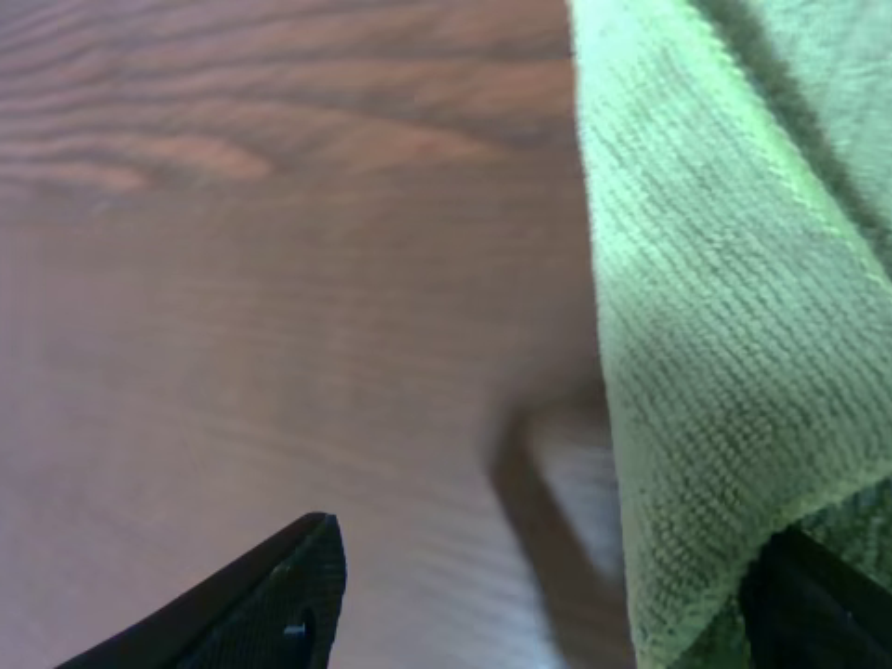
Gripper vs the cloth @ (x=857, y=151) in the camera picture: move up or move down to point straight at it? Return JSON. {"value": "up"}
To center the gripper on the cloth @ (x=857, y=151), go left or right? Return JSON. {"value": "right"}
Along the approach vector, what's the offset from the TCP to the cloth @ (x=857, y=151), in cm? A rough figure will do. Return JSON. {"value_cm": 3}
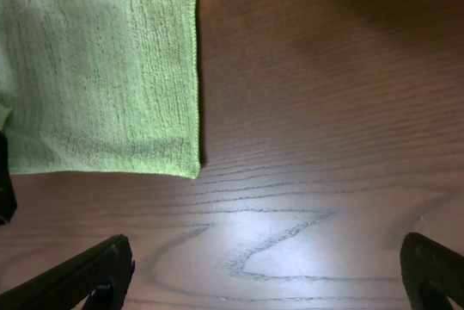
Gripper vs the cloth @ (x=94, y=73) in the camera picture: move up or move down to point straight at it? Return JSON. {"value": "up"}
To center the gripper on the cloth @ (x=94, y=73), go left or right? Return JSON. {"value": "left"}
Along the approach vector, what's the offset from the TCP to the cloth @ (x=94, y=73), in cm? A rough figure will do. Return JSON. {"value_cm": 18}
